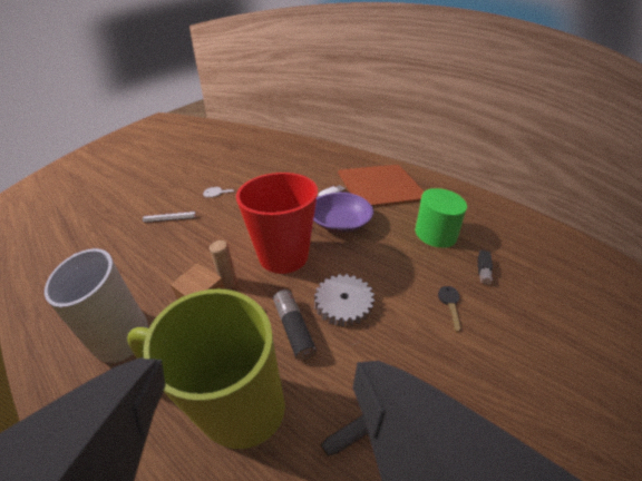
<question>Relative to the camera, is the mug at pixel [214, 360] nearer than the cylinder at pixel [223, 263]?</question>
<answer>yes</answer>
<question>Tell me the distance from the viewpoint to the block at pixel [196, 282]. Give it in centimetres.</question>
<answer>approximately 26.1 cm</answer>
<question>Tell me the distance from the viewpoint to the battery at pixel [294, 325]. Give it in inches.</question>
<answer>approximately 9.8 in</answer>
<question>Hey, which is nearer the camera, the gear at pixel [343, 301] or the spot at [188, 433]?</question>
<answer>the spot at [188, 433]</answer>
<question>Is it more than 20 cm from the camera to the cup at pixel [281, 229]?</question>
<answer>yes</answer>
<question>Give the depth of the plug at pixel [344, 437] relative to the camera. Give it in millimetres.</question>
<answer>approximately 184 mm</answer>
